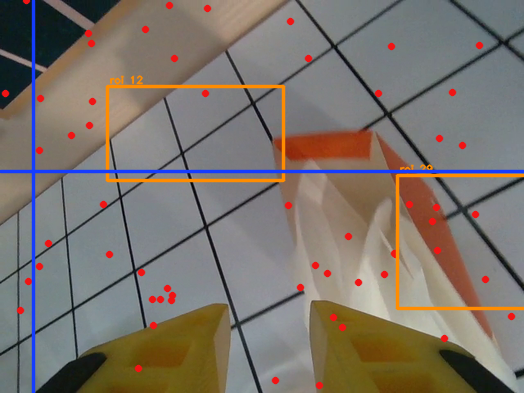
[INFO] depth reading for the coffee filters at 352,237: 0.139m
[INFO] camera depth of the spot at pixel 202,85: 0.393m
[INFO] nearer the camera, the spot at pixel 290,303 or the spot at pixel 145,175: the spot at pixel 290,303
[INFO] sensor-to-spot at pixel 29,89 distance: 0.355m
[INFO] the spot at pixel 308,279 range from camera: 0.146m
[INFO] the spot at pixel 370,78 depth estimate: 0.296m
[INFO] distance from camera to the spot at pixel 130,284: 0.348m
